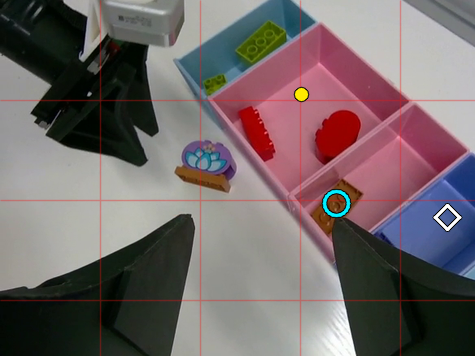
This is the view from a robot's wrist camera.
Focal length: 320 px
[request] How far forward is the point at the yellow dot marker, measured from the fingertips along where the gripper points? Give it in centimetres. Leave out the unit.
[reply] 28.6
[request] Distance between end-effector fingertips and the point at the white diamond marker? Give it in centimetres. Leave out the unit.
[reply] 28.8
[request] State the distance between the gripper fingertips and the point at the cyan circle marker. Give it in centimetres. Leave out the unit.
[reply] 23.3
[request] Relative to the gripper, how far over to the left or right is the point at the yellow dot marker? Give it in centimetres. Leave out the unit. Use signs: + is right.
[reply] 5.3
